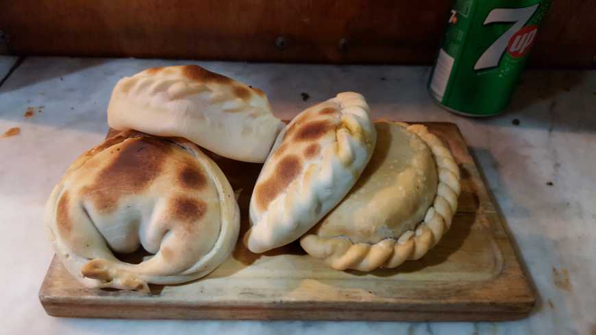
What width must the gripper clear to close on the pale empanada located at x=142, y=212, in millimeters? Number only. 107
I want to know how far the pale empanada located at x=142, y=212 is from the camera. [millimeters] Number only. 344
Give the 3D distance separating the wooden cutting board located at x=327, y=290 and the pale empanada located at x=142, y=212. [millimeters] Number only. 112
Could you estimate how far the wooden cutting board is from the camera, in millimeters? Number only. 355
